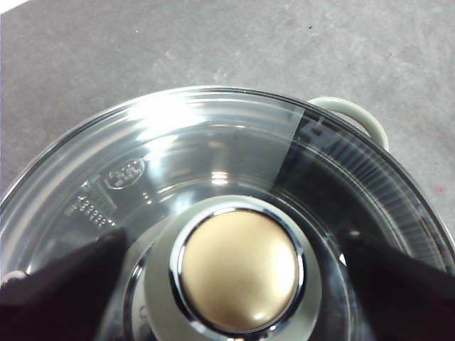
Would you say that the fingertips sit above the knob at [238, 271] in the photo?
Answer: yes
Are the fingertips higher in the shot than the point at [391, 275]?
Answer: yes
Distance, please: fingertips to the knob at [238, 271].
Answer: 0.023 m
